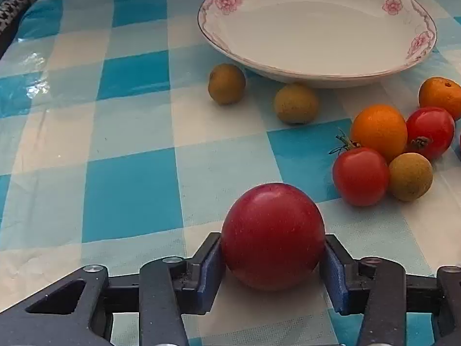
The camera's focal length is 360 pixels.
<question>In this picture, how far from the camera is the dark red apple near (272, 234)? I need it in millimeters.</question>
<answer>125</answer>
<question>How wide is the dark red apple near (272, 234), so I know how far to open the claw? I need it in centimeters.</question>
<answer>3.9</answer>
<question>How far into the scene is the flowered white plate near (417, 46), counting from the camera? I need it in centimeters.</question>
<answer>24.8</answer>
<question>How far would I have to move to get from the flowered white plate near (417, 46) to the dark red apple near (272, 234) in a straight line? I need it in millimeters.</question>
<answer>197</answer>
